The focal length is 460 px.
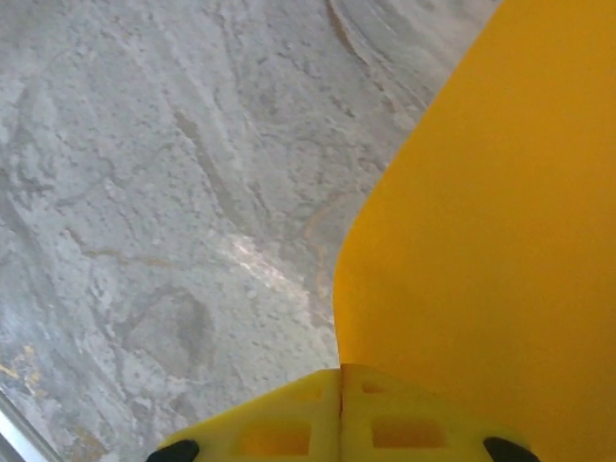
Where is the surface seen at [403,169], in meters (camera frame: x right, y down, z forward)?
(0.025, -0.016, 0.119)

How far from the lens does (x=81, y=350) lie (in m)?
0.17

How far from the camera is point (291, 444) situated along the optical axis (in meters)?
0.07

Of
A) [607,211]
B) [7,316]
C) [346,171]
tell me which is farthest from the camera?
[7,316]

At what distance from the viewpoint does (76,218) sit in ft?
0.55

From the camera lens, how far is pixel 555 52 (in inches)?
4.02

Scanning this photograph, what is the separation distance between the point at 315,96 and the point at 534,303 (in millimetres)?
79

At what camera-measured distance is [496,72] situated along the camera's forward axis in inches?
4.22

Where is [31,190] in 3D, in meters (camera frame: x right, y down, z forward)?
(-0.103, -0.015, 0.176)

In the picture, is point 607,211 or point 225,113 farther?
point 225,113

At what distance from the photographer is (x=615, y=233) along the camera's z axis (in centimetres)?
9.6

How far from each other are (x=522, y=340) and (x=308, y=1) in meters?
0.11

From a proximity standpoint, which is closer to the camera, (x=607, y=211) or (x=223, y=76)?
(x=607, y=211)

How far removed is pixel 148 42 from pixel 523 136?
0.12m

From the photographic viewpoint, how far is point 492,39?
4.29 inches

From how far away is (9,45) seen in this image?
176mm

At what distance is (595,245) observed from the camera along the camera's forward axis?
9.8 centimetres

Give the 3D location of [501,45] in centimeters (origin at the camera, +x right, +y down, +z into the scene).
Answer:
(4.7, -4.6, 10.7)

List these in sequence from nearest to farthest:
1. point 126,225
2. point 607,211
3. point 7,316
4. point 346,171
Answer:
1. point 607,211
2. point 346,171
3. point 126,225
4. point 7,316

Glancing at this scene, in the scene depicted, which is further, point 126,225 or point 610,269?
point 126,225

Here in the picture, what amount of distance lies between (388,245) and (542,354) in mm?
45

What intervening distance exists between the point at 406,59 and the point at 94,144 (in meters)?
0.11
